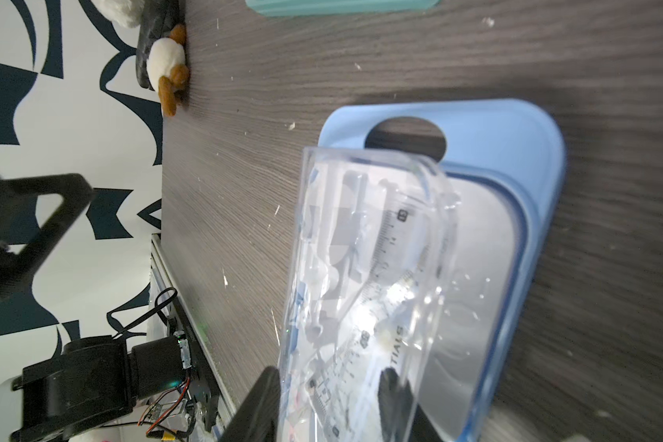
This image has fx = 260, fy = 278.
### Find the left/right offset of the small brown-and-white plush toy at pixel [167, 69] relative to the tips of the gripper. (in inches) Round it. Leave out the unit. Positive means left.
+9

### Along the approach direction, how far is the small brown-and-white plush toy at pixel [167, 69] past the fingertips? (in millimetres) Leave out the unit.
324

